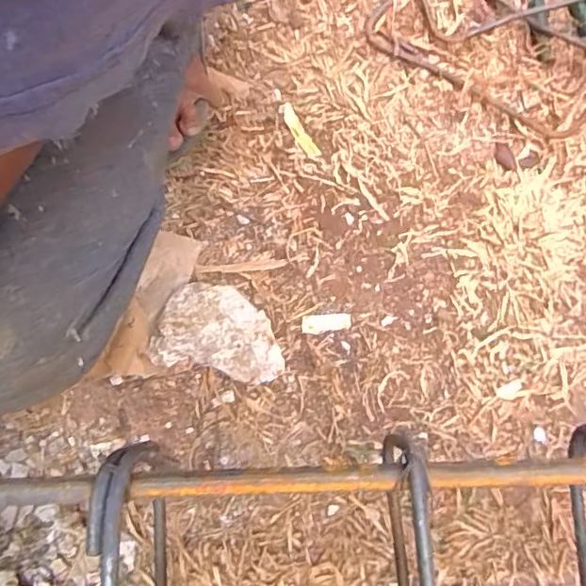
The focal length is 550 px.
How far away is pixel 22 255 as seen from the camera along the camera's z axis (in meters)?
0.252

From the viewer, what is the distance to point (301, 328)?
0.505 meters

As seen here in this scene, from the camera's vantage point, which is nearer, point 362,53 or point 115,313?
point 115,313

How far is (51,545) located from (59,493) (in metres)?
0.229

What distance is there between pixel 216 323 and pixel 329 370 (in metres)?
0.112

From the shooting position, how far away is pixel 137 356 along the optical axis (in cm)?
46.9

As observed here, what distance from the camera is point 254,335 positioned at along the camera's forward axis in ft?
1.506

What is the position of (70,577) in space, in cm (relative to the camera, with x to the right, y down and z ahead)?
(-17.6, 22.5, 43.2)

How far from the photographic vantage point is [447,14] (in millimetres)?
608

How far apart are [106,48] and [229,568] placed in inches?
16.39

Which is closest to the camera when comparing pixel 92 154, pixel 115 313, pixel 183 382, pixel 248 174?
pixel 92 154

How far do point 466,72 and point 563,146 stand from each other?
0.131 m

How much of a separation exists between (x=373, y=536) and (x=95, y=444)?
24.8 cm

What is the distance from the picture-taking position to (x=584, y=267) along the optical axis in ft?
1.805

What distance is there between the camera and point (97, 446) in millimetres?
462

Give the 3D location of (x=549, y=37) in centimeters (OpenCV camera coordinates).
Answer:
(28.0, -27.9, 59.6)

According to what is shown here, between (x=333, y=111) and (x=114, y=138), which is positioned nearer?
(x=114, y=138)

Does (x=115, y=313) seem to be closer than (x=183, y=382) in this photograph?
Yes

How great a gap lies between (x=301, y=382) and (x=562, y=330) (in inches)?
10.23

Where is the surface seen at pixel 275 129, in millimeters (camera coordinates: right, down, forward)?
(-18, -167, 557)

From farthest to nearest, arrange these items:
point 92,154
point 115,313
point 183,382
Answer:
point 183,382 → point 115,313 → point 92,154

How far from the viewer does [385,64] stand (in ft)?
1.961

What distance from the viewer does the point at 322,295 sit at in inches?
20.18
